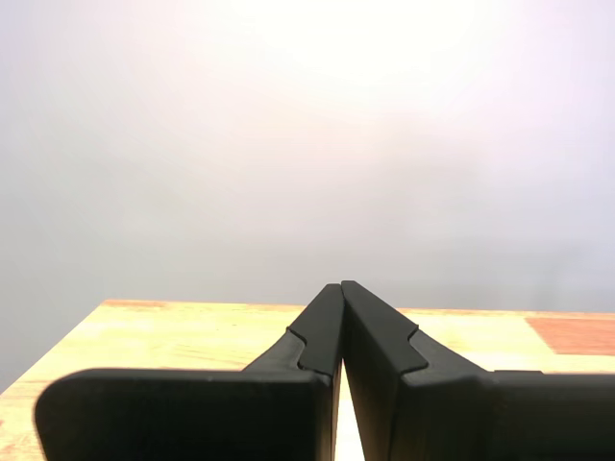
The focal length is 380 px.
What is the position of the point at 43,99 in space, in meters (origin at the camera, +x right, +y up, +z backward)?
(-0.634, 0.317, -0.909)

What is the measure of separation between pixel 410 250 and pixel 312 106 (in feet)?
1.512

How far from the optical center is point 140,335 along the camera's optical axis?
434mm

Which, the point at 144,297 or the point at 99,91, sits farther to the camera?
the point at 144,297

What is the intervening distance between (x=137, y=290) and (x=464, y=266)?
3.007ft

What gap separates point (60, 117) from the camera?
921 mm

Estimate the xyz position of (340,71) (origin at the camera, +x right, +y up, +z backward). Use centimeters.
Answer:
(8.5, 37.5, -89.2)

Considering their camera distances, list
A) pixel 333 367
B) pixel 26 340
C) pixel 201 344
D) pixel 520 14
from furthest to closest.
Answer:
1. pixel 26 340
2. pixel 520 14
3. pixel 201 344
4. pixel 333 367

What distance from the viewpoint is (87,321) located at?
460 millimetres

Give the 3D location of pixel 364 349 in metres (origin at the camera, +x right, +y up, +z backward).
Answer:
(0.012, -0.025, -0.077)

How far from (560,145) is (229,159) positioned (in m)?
0.829

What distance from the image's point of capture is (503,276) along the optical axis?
1051 millimetres

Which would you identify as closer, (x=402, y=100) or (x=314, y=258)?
(x=402, y=100)

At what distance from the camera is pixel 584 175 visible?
3.128 feet

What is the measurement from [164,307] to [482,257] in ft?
2.835

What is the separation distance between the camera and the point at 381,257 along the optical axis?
1.037 meters

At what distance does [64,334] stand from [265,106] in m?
0.885

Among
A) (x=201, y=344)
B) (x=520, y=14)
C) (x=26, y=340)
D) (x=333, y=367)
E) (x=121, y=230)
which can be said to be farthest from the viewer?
(x=26, y=340)

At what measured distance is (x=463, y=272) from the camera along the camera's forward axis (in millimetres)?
1051

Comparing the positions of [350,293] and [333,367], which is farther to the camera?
[350,293]

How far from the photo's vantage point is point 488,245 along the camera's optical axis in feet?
3.359

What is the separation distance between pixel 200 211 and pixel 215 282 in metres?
0.208

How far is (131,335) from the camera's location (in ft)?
1.423
